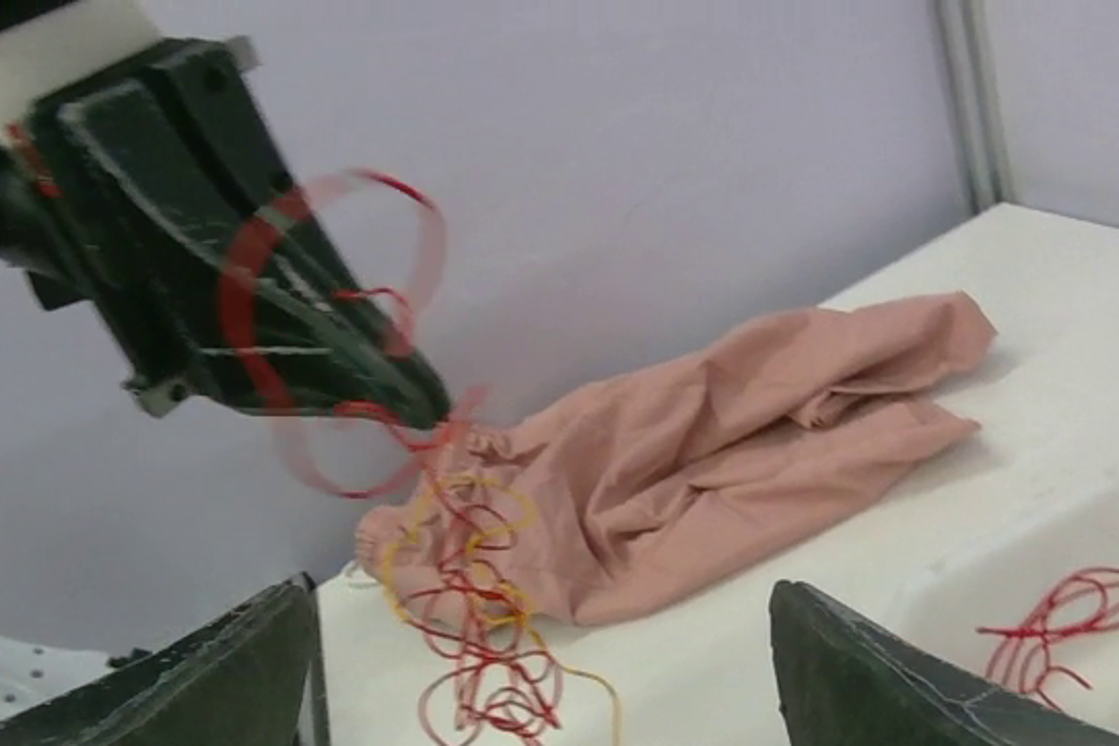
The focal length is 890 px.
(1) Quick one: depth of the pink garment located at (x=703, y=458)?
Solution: approximately 64.6 cm
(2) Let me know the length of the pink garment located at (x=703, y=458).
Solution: approximately 33.4 cm
